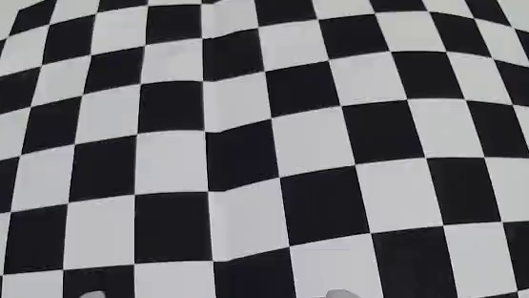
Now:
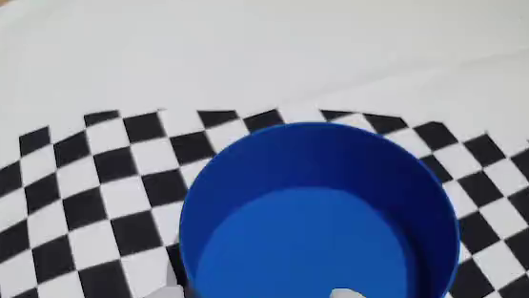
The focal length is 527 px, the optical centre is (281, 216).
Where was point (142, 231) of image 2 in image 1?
[507, 131]
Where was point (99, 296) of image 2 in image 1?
[459, 207]
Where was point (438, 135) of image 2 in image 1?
out of view
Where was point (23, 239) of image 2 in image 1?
[323, 90]
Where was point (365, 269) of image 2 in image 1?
out of view
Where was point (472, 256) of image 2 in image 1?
out of view
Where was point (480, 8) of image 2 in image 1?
out of view
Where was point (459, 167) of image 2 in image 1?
out of view
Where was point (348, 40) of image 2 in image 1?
out of view
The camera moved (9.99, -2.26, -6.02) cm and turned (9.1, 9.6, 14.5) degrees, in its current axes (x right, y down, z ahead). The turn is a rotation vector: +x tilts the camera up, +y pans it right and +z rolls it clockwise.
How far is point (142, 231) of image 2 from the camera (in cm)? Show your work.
In image 1: (507, 131)
Lens distortion: too large to triangulate
Estimated depth ≈ 22.2 cm
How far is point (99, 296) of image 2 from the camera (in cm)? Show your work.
In image 1: (459, 207)
Lens distortion: too large to triangulate
Estimated depth ≈ 20.0 cm
